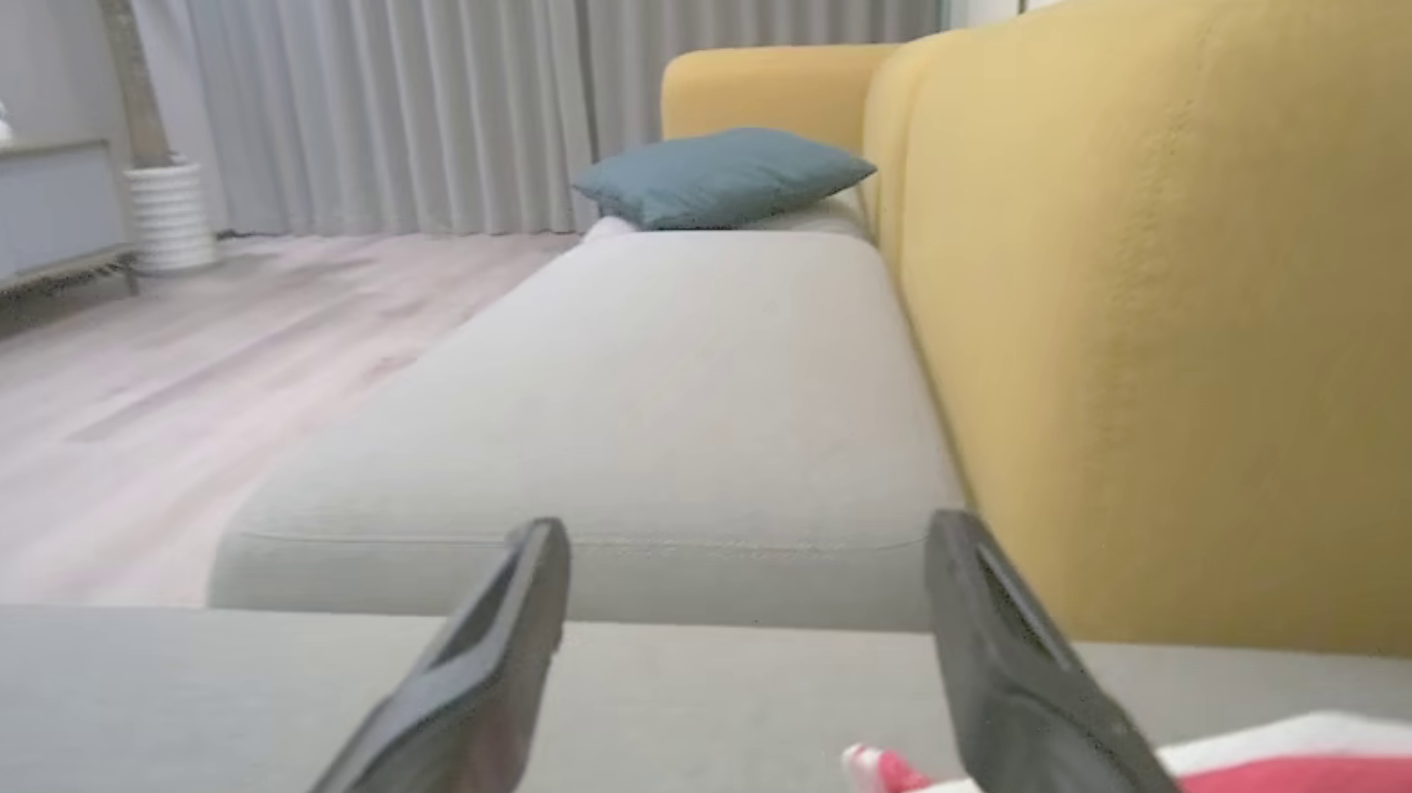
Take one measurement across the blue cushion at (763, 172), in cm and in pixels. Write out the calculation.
True size ≈ 50.9 cm
Edge pixels: (597, 201), (855, 157)
Size in the image = sqrt((855 - 597)^2 + (201 - 157)^2) = 262 px
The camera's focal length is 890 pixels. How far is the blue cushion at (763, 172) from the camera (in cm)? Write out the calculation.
Distance from the camera = focal length * true size / size in the image = 890 * 50.9 / 262 = 172.9 cm
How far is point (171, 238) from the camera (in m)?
3.10
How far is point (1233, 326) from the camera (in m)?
0.44
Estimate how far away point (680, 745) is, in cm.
34.4
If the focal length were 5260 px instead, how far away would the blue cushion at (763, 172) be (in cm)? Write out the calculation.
Distance from the camera = focal length * true size / size in the image = 5260 * 50.9 / 262 = 1021.9 cm
